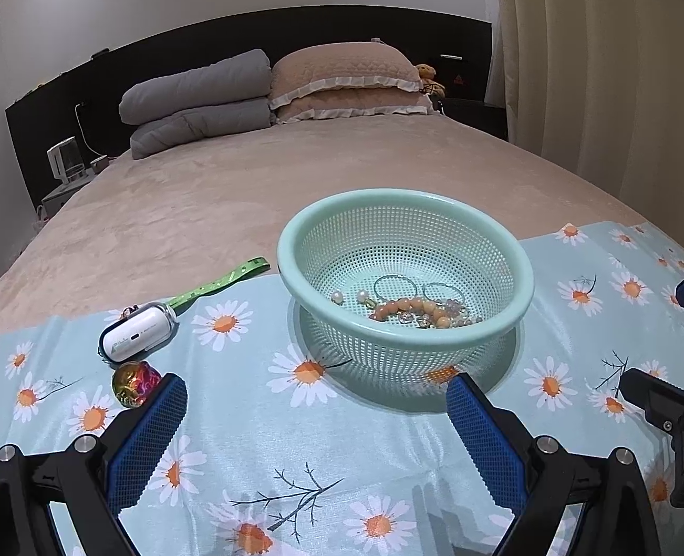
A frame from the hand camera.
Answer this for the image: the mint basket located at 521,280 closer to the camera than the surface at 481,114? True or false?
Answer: true
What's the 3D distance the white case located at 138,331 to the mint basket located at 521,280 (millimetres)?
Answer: 330 millimetres
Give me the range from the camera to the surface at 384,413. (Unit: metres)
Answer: 0.215 metres
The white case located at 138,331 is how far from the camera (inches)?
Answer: 10.0 inches
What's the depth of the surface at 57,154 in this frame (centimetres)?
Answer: 101.8 centimetres
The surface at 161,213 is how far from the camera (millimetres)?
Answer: 525 millimetres
